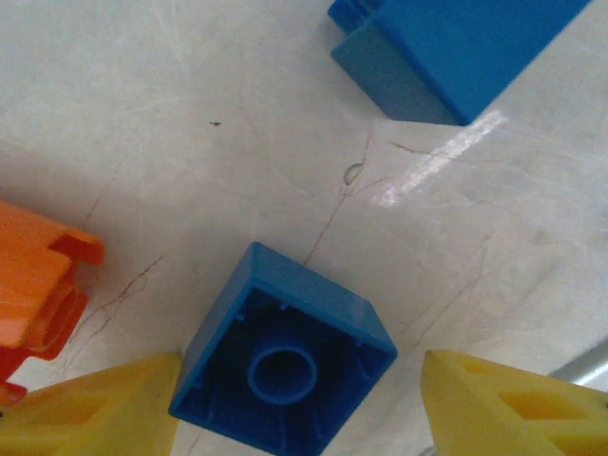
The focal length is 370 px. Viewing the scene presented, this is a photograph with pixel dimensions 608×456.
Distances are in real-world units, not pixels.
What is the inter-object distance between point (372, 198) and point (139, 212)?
2.00 inches

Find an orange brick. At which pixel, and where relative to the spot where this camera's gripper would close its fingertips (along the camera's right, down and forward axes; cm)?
(38, 285), offset (-4.3, -2.6, -3.2)

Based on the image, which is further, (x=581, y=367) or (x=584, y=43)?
(x=581, y=367)

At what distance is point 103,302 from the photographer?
0.085 meters

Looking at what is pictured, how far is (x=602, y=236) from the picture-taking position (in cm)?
9.2

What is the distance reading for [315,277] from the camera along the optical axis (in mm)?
80

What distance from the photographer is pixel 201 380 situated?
0.070 meters

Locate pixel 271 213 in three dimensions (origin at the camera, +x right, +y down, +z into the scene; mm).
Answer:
(-6, -4, 82)

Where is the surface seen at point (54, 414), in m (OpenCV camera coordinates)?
(-0.044, 0.034, 0.067)

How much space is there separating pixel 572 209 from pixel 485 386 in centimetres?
5.0

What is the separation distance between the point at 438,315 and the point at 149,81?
0.279 ft

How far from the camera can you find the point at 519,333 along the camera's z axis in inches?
3.89

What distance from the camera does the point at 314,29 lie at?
72mm

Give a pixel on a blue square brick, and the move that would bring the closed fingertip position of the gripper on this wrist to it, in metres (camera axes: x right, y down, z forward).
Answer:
[285, 366], offset (-0.004, -0.006, -0.015)

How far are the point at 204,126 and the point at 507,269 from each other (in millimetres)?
79

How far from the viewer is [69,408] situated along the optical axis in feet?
0.229

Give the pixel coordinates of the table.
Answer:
[142, 123]

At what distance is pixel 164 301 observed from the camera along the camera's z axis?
0.086 metres
